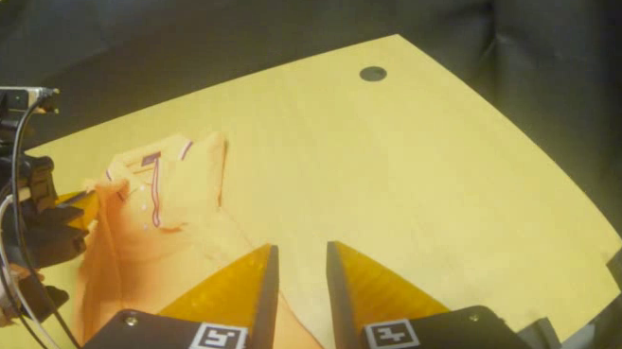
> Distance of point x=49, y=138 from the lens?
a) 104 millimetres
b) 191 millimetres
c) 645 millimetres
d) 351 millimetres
c
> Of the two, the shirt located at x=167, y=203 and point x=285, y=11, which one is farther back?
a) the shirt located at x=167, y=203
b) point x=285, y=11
b
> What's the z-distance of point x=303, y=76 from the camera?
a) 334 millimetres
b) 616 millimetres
b
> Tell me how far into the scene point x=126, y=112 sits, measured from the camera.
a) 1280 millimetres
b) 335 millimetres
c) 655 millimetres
c
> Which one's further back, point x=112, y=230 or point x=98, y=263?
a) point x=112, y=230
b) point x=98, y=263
a
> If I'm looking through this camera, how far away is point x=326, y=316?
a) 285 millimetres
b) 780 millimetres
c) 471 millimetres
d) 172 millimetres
a
